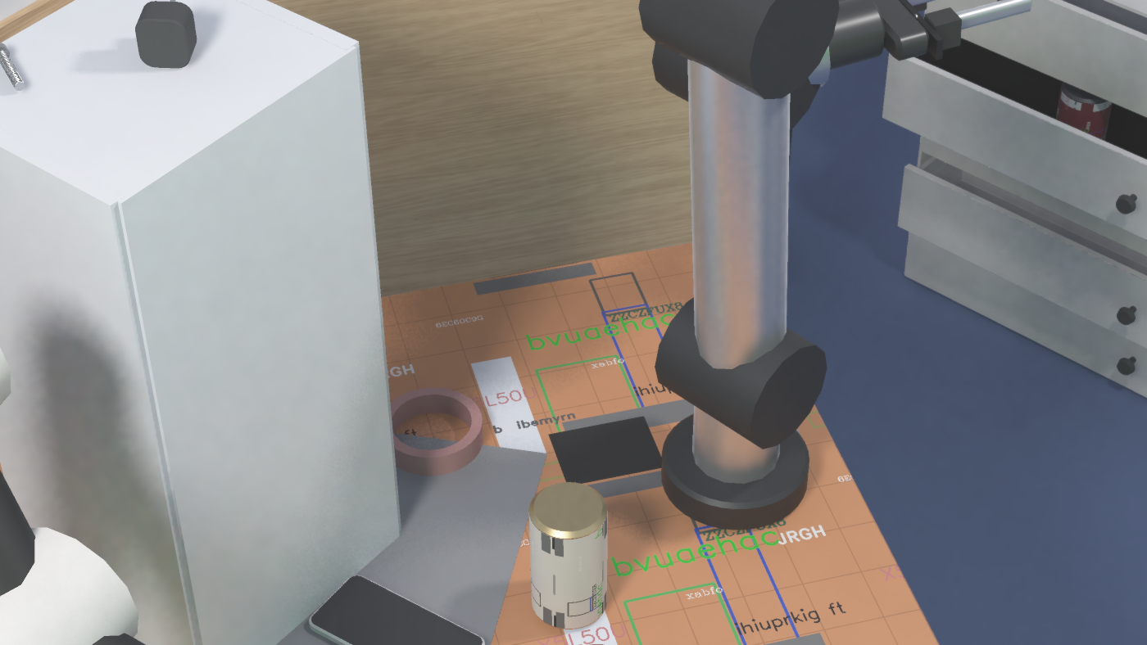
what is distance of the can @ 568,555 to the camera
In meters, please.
Around 1.78 m.
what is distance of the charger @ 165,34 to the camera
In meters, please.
Around 1.55 m.
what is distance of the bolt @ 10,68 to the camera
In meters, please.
Around 1.55 m.
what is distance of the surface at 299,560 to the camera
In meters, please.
Around 1.81 m.
